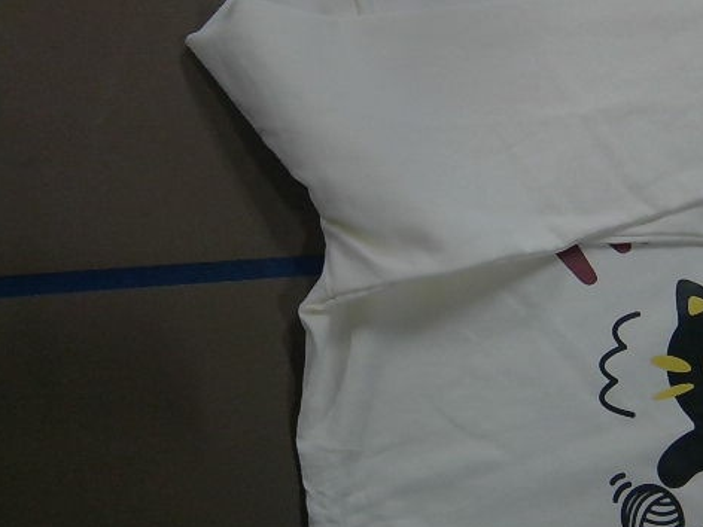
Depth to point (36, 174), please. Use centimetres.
about 32.5 cm

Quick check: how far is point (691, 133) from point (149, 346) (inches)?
about 12.0 in

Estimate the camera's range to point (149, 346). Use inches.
about 12.2 in

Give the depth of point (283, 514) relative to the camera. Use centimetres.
about 29.6 cm

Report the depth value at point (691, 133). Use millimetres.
about 381 mm

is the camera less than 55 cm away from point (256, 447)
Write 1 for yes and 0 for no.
1

